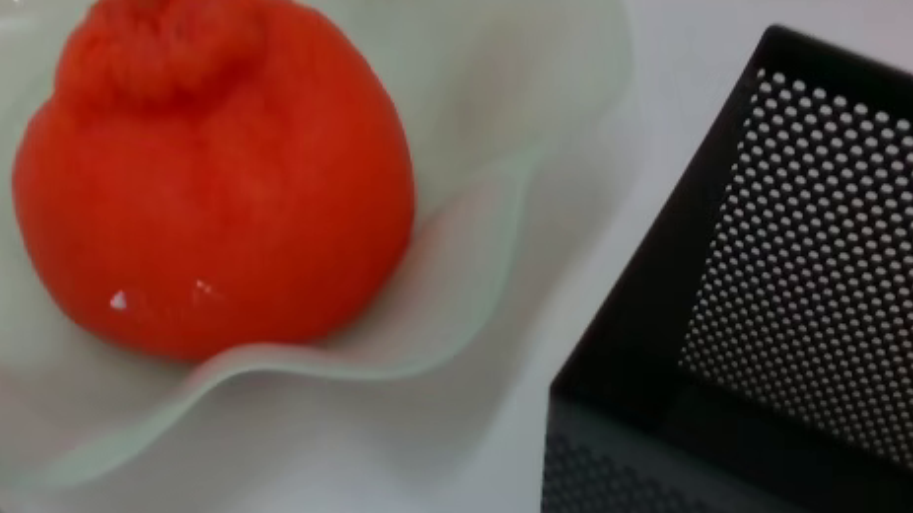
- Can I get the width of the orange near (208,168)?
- 8.0 cm
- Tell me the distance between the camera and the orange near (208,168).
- 23.9 cm
